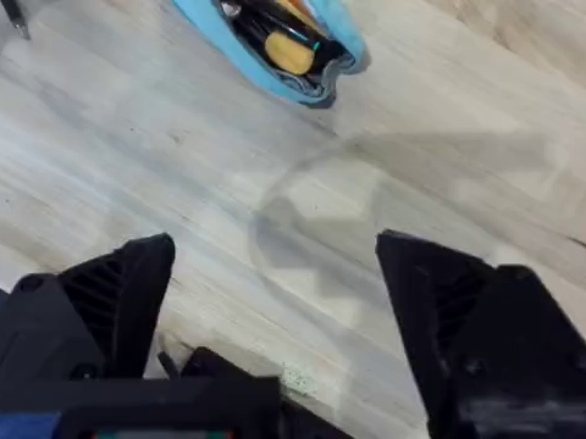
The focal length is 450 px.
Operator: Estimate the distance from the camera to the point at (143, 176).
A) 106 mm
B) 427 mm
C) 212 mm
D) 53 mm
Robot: B
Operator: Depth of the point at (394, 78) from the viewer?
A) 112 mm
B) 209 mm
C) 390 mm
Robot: C
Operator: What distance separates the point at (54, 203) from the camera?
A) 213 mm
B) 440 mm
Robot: B
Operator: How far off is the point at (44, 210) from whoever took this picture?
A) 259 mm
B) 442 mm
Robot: B
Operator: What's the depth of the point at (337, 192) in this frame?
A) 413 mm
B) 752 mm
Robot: A
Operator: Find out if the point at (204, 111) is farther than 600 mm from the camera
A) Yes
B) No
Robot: B
